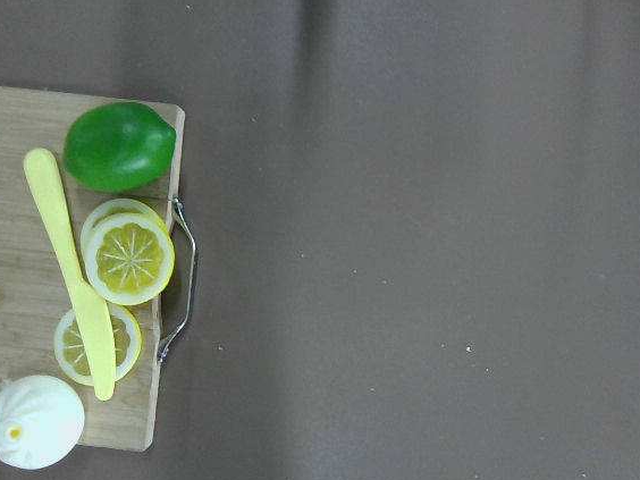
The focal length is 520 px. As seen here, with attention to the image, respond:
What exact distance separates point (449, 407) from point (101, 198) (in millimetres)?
282

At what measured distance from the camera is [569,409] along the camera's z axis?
1.203 ft

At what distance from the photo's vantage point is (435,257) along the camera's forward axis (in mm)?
370

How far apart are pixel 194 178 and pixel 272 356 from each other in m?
0.138

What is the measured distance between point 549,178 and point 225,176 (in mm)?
230

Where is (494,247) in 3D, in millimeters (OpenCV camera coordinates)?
(123, 6, 369)

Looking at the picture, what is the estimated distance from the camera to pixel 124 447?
0.359 metres

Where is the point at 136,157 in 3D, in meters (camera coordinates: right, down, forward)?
(-0.110, -0.050, 0.319)

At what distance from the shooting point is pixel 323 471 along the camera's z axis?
0.371 metres

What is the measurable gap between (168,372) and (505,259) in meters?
0.252

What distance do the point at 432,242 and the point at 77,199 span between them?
24.6cm

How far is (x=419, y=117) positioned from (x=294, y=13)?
0.115 meters

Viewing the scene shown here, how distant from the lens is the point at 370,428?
37.0cm

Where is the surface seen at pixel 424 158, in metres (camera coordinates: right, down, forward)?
(0.074, -0.058, 0.371)

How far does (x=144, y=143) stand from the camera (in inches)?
12.57

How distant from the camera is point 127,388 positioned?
0.358 meters

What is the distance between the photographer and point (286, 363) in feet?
1.222

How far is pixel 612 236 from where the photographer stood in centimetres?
36.7
